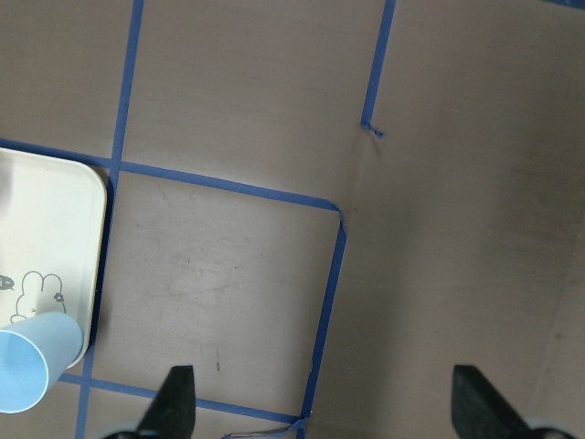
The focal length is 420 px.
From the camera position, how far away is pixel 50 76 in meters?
0.421

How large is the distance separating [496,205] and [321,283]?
0.642 feet

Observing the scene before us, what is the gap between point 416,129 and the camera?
1.384 feet

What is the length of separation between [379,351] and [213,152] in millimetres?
271

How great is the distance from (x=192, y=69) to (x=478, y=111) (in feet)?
0.937

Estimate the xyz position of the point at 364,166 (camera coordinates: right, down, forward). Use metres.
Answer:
(0.070, -0.055, 0.427)

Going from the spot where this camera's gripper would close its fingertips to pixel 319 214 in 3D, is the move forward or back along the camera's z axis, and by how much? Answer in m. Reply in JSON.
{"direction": "forward", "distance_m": 0.274}

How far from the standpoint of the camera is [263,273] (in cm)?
44.2

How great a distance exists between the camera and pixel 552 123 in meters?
0.420

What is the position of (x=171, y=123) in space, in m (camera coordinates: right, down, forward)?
(-0.124, -0.099, 0.425)

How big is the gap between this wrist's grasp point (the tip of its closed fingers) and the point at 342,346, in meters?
0.302

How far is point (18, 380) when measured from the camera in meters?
0.412

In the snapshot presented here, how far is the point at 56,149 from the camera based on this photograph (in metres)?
0.430

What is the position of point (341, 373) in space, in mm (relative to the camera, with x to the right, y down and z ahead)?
(50, 163, 454)

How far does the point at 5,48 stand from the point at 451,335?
0.539 meters

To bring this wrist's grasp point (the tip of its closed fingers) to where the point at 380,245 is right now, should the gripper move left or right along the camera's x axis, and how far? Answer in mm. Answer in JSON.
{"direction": "right", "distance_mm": 76}

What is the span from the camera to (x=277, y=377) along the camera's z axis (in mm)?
456

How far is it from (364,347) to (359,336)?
0.014m

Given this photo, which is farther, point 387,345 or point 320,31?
point 387,345

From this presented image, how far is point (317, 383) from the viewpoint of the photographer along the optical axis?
45.6cm

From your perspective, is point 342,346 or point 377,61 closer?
point 377,61

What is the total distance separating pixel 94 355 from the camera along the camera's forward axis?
0.457 m

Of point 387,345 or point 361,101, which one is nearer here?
point 361,101

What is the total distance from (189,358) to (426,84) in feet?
1.223

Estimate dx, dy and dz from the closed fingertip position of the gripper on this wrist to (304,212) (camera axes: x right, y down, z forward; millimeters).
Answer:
(-2, -66, 274)
